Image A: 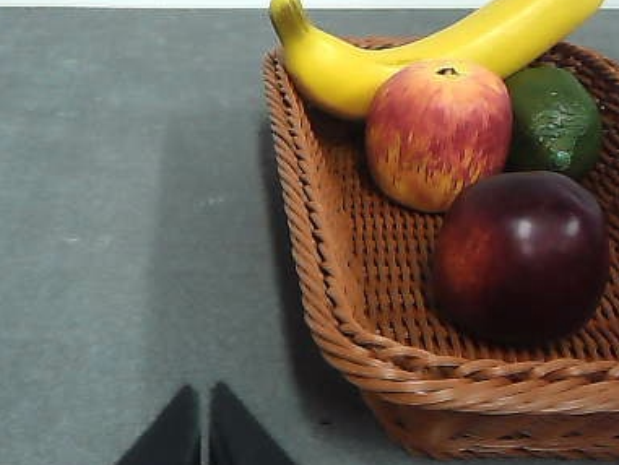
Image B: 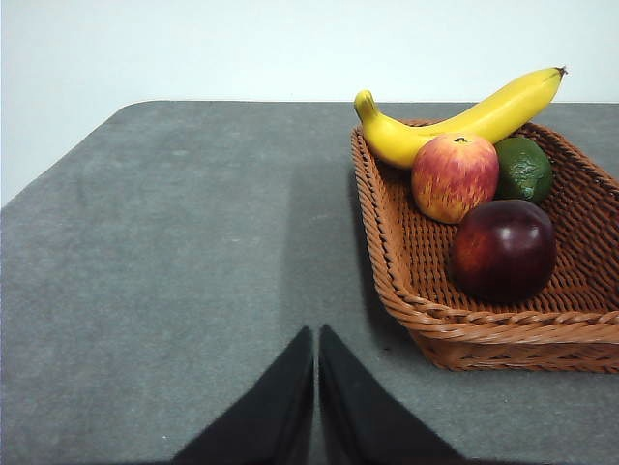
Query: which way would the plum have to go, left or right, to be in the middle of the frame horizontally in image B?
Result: left
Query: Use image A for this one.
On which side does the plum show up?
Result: right
